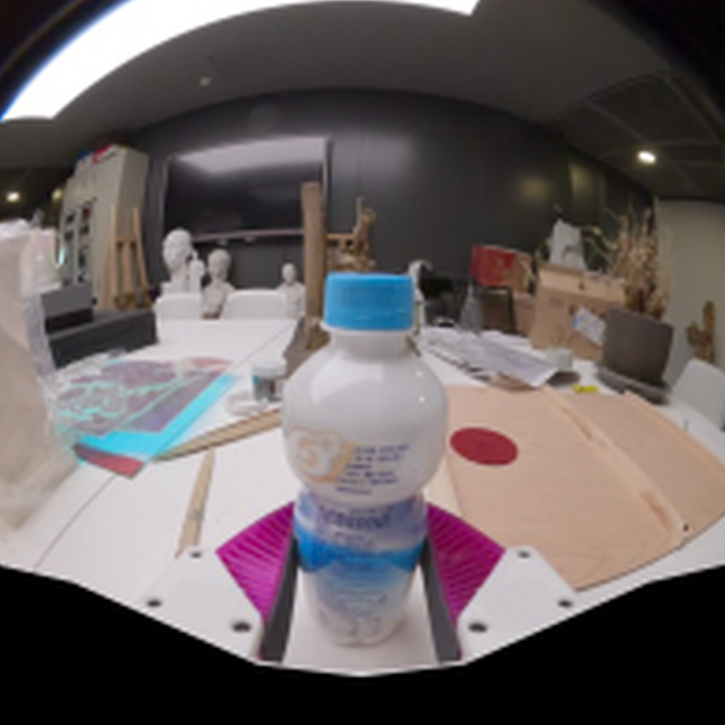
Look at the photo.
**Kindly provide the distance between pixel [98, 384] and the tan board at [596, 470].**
Around 77.9 centimetres.

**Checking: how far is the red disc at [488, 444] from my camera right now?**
I'd estimate 38.7 centimetres.

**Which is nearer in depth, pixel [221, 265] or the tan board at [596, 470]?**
The tan board at [596, 470], by the look of it.

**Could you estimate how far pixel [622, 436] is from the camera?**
The depth is 39.5 centimetres.

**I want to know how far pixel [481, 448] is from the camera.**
I'd estimate 37.7 centimetres.

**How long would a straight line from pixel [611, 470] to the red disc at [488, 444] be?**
It's about 18.4 centimetres.

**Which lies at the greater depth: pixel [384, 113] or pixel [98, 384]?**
Pixel [384, 113] is deeper.

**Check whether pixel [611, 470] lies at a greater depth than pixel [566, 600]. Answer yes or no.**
Yes.

